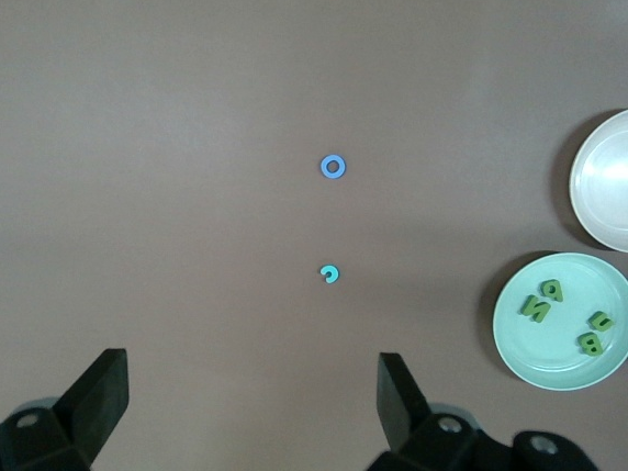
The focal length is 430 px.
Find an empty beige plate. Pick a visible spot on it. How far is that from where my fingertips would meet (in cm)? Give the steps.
Where the fingertips would meet: at (253, 373), depth ≈ 16.4 cm
Empty beige plate: at (606, 179), depth ≈ 58.6 cm
Ahead = object depth − fingertip depth = 58.6 − 16.4 = 42.2 cm
Right of the fingertips ≈ 46.4 cm
Down from the fingertips ≈ -10.8 cm
Distance = √(ahead² + right² + down²) = √(42.2² + 46.4² + (-10.8)²) = 63.6 cm
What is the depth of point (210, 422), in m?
0.652
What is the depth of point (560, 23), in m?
0.574
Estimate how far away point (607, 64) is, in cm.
57.7
